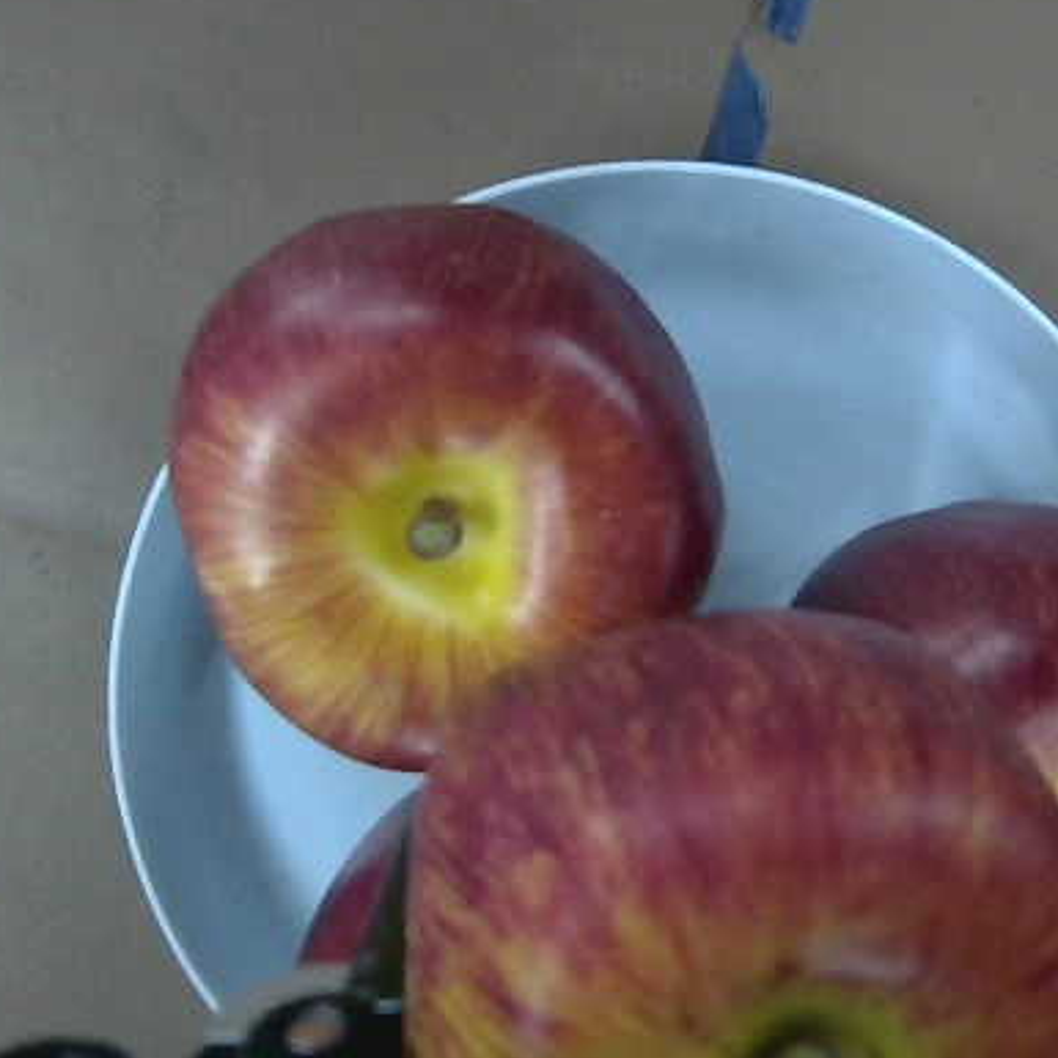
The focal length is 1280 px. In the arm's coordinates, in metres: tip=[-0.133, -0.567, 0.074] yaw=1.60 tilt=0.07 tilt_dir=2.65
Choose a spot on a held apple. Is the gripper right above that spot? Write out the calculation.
Held apple: pixel (765, 861)
Going straight down, the gripper lands at: (682, 723)
Error right in the picture ~ -0.001 m
Error up in the picture ~ 0.024 m, ignoring height (the point only appears below the landing spot because of the viewpoint)
Picture right, in the arm's axes = (cos(yaw), sin(yaw)) = (cos(1.60), sin(1.60)) = (-0.029, 1.000)
Picture up, in the arm's axes = (-sin(yaw), cos(yaw)) = (-1.000, -0.029)
Move = error right * picture right + error up * picture up = -0.001 * (-0.029, 1.000) + 0.024 * (-1.000, -0.029) = (-0.024, -0.002) m
New position = tip + move = (-0.133, -0.567) + (-0.024, -0.002) = (-0.157, -0.569) m
Distance to move = sqrt((-0.024)**2 + (-0.002)**2) = 0.024 m
Lined up (within 0.02 m)? 0.024 >= 0.02, so no
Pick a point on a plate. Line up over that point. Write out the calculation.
Plate: pixel (899, 350)
Going straight down, the gripper lands at: (682, 723)
Error right in the picture ~ 0.038 m
Error up in the picture ~ 0.068 m
Picture right, in the arm's axes = (cos(yaw), sin(yaw)) = (cos(1.60), sin(1.60)) = (-0.029, 1.000)
Picture up, in the arm's axes = (-sin(yaw), cos(yaw)) = (-1.000, -0.029)
Move = error right * picture right + error up * picture up = 0.038 * (-0.029, 1.000) + 0.068 * (-1.000, -0.029) = (-0.069, 0.036) m
New position = tip + move = (-0.133, -0.567) + (-0.069, 0.036) = (-0.202, -0.531) m
Distance to move = sqrt((-0.069)**2 + 0.036**2) = 0.078 m
Lined up to begin with (within 0.02 m)? 0.078 >= 0.02, so no
